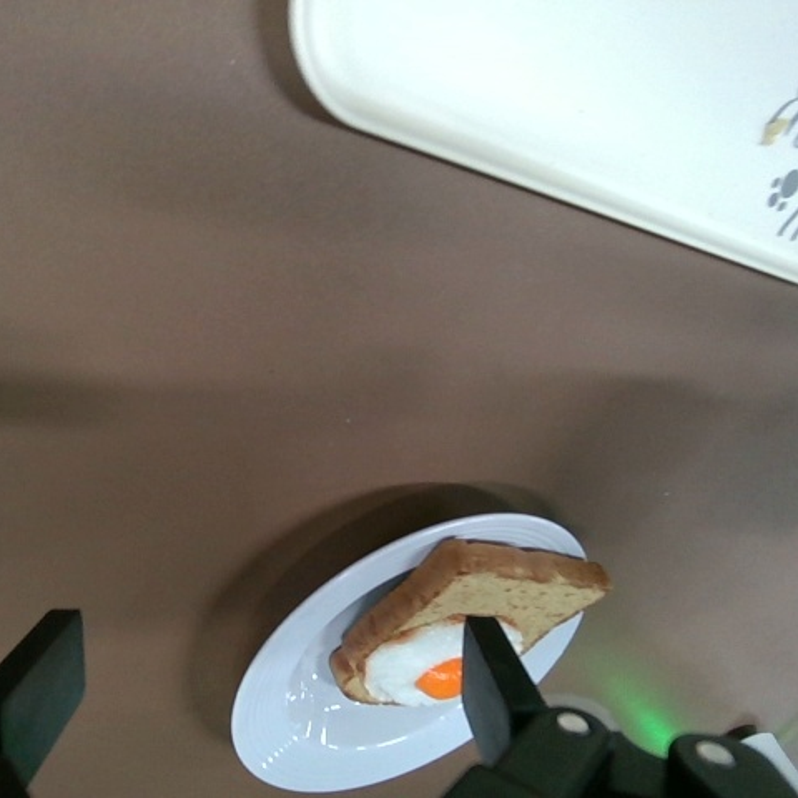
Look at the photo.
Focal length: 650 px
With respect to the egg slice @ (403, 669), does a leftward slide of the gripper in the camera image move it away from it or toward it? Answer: away from it
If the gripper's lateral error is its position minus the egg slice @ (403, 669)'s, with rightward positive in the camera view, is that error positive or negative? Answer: negative
